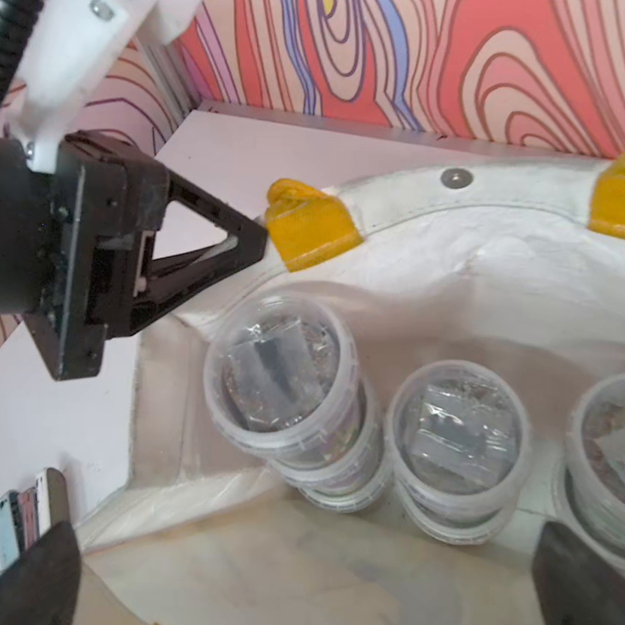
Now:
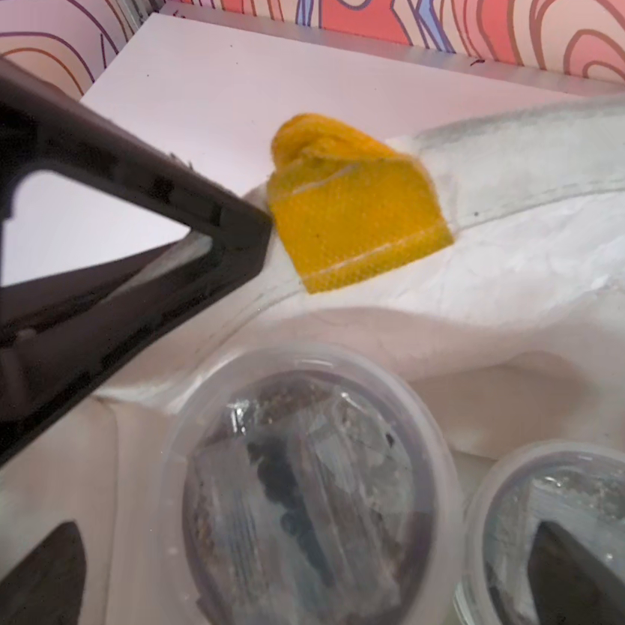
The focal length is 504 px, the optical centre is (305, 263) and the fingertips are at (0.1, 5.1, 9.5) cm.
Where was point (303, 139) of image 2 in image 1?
[281, 190]
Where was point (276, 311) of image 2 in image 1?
[272, 282]
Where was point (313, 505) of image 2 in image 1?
[286, 369]
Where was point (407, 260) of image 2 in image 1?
[340, 252]
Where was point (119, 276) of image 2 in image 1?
[194, 256]
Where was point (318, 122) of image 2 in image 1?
[288, 182]
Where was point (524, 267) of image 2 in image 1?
[410, 257]
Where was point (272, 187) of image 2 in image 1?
[267, 215]
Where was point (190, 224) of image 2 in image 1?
[228, 230]
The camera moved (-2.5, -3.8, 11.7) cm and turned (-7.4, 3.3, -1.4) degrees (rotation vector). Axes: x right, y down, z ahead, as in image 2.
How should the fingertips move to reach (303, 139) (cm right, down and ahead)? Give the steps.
Same point in image 1: (281, 190)
Lens distortion: small
Without the rotation = (281, 190) rotated by (7.4, -3.3, 1.4) degrees = (253, 120)
Disparity in x = 253 - 303 = -50 px
Pixels from centre = 253 - 305 = -52 px
Depth = (focal length * move right - pixels from centre * move ahead) / disparity = (504 * (-2.5) - (-52) * 11.7) / (-50) = (-1260 - (-608.4)) / (-50) = -651.6 / (-50) = 13.0 cm
Right of the camera ≈ 0.0 cm
Down from the camera ≈ -3.0 cm
Offset = (right, down, depth) - fingertips = (0.0, -3.0, 13.0) - (0.1, 5.1, 9.5) = (-0.1, -8.1, 3.5) cm
Would closing now pinch that exact spot? no
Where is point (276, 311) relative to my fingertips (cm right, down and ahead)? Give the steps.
Same point in image 1: (272, 282)
Lens distortion: small
Without the rotation = (272, 282) rotated by (7.4, -3.3, 1.4) degrees = (243, 216)
Disparity in y = 216 - 311 = -95 px
Pixels from centre = 216 - 263 = -47 px
Depth = (focal length * move down - pixels from centre * move ahead) / disparity = (504 * (-3.8) - (-47) * 11.7) / (-95) = (-1915.2 - (-549.9)) / (-95) = -1365.3 / (-95) = 14.4 cm
Right of the camera = (x - centre x) * depth / focal length = (276 - 305) * 14.4 / 504 = -0.8 cm
Down from the camera = (y - centre y) * depth / focal length = (311 - 263) * 14.4 / 504 = 1.4 cm
Offset = (right, down, depth) - fingertips = (-0.8, 1.4, 14.4) - (0.1, 5.1, 9.5) = (-0.9, -3.7, 4.9) cm
Would closing now pinch that exact spot? no
